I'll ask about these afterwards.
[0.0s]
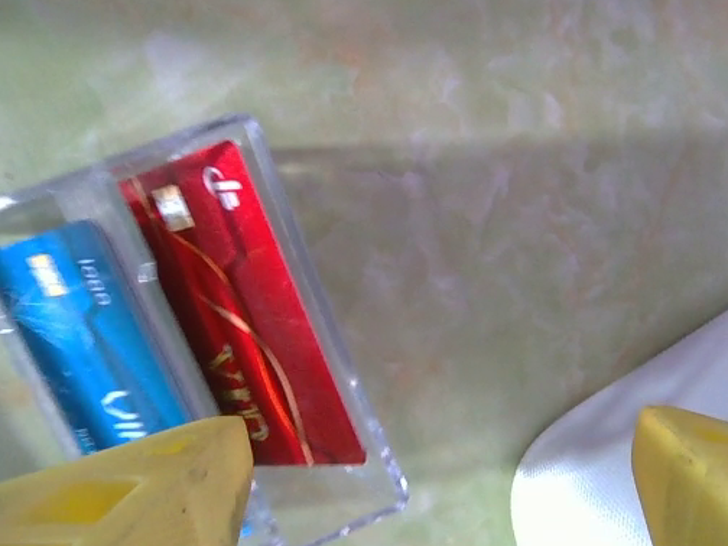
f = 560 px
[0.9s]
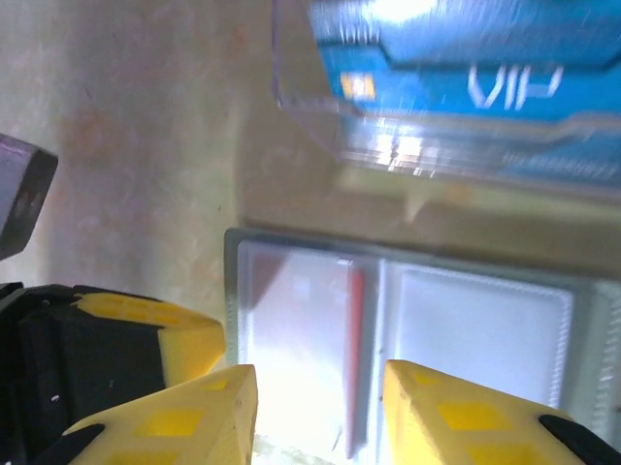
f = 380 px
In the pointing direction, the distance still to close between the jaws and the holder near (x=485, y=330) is 3.3cm.
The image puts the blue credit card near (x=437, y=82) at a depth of 10.3cm.
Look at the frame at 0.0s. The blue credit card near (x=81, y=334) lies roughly 10.1cm from the fingertips.
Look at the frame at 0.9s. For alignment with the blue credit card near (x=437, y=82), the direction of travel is right.
